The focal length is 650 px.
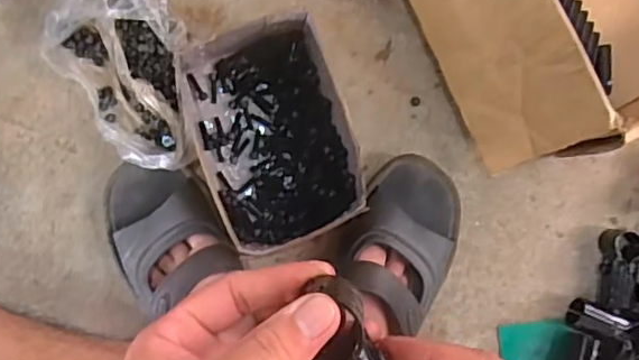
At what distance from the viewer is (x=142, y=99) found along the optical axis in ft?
2.11

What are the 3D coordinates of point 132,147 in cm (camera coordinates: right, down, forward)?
(-18.3, -3.2, 62.1)

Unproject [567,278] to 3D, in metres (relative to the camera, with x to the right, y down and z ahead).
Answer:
(0.260, 0.104, 0.703)

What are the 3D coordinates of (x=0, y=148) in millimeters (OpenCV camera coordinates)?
(-326, -32, 639)

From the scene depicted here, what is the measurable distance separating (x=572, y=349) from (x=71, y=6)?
1.976 ft

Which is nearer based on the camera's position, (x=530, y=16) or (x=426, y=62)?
(x=530, y=16)

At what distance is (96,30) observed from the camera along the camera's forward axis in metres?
0.65

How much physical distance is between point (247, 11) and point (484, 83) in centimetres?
25.7

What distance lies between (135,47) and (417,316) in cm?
39.2

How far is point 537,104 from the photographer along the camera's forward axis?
2.050ft

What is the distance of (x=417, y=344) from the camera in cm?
30.1

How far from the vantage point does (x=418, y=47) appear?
27.62 inches

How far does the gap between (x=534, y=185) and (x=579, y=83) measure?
15.3cm

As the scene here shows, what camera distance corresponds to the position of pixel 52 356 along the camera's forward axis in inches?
15.67

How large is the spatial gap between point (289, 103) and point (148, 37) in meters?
0.16

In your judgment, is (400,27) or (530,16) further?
(400,27)

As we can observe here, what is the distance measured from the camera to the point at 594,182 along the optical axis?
0.72m

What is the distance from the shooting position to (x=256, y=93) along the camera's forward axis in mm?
675

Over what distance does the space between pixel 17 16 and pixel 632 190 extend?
2.229ft

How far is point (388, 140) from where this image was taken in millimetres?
697
